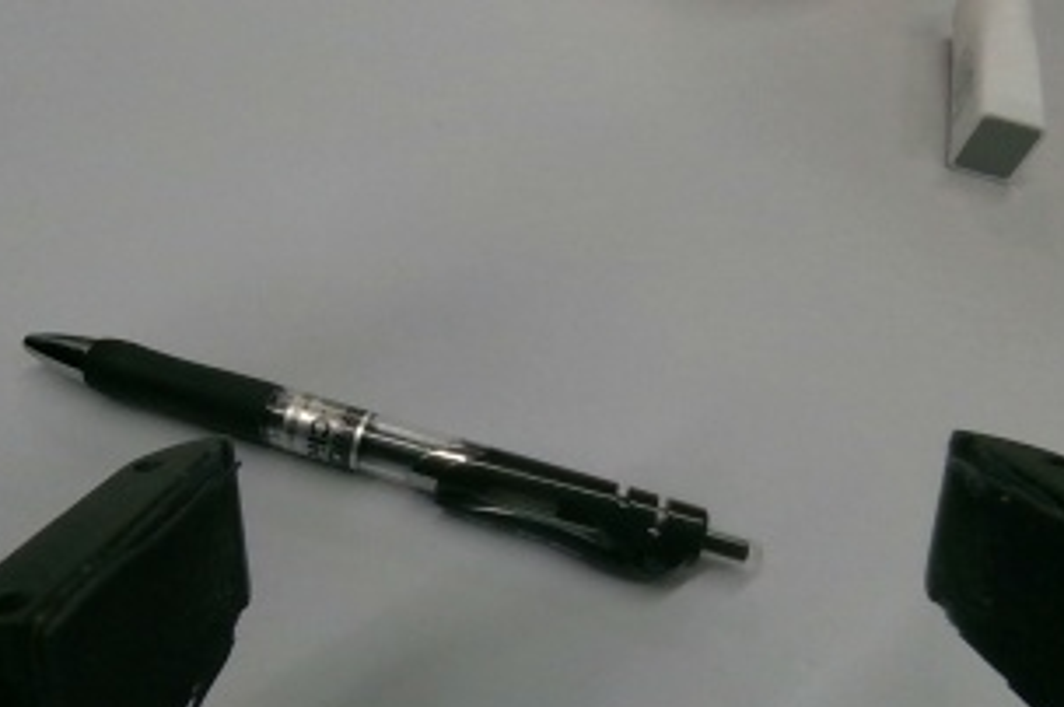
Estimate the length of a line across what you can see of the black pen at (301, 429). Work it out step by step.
Actual size: about 13.9 cm
Edge pixels: (25, 344), (700, 552)
Apparent size = sqrt((700 - 25)^2 + (552 - 344)^2) = 706 px
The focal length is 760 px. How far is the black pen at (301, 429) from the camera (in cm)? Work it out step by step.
Depth = focal length * actual size / apparent size = 760 * 13.9 / 706 = 15.0 cm
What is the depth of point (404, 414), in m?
0.159
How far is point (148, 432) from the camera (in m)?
0.151
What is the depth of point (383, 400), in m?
0.160
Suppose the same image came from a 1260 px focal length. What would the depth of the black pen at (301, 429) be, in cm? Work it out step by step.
Depth = focal length * actual size / apparent size = 1260 * 13.9 / 706 = 24.8 cm
